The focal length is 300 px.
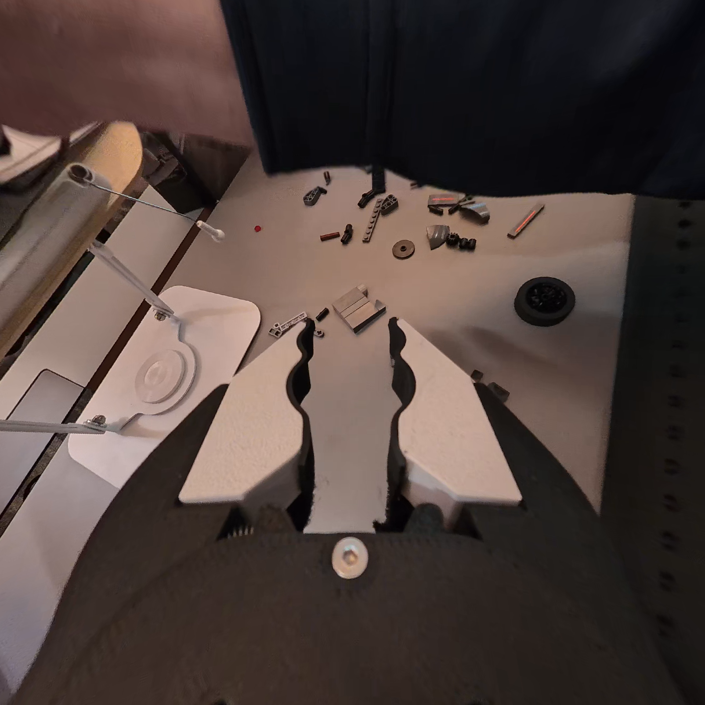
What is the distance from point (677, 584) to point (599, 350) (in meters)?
0.150

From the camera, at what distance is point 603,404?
0.728 feet

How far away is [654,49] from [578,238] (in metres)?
0.220

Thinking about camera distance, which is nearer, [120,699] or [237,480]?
[120,699]

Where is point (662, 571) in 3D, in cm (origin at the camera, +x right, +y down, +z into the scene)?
(17.6, 12.4, 16.7)

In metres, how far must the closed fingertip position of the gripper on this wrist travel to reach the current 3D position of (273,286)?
0.228

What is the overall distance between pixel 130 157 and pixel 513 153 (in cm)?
25.9

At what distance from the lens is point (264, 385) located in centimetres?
9.2

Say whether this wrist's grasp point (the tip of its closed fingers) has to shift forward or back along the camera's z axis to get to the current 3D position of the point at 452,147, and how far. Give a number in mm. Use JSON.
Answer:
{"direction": "back", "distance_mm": 26}

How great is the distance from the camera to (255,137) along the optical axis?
12.0 cm

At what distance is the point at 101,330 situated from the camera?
0.396 m

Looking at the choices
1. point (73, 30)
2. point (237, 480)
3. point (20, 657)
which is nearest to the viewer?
point (237, 480)

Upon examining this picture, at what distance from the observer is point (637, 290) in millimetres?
236

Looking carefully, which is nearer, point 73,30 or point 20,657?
point 73,30

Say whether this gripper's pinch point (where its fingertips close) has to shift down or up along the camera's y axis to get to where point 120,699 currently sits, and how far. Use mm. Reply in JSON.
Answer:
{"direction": "down", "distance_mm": 58}

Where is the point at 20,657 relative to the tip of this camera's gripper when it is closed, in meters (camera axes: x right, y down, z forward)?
(-0.287, 0.279, 0.104)

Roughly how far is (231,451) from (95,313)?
1.579 ft

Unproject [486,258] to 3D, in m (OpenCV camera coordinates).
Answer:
(0.133, -0.093, 0.294)

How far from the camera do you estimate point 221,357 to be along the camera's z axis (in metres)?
0.324

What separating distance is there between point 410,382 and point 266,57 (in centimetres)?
12.2

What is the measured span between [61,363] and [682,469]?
625 millimetres

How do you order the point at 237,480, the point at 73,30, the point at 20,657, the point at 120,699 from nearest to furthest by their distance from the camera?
the point at 120,699 < the point at 237,480 < the point at 73,30 < the point at 20,657

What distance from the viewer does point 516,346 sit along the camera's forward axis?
0.255 metres

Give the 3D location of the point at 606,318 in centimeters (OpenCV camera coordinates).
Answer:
(21.0, -2.8, 24.5)

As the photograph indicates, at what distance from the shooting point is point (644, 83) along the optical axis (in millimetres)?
101

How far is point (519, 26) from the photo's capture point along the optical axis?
0.093 metres
